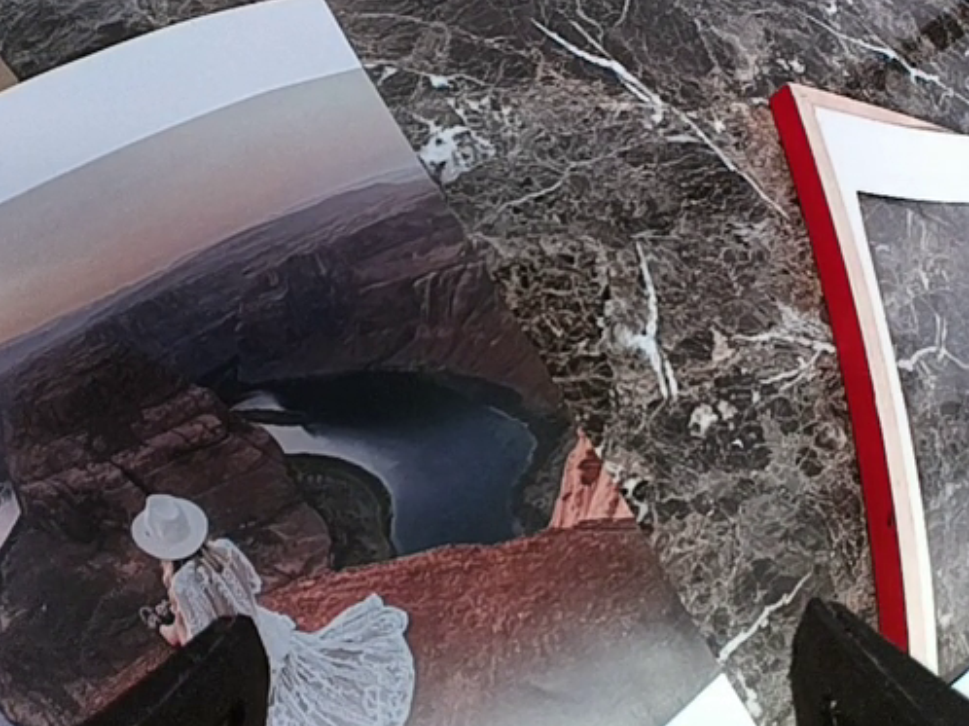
### The pane near (968,329) sits on which side of the fingers, left or right?
Right.

### If the hand keeps moving straight where it points, how far until the fingertips are level with the pane near (968,329)?
About 29.1 centimetres.

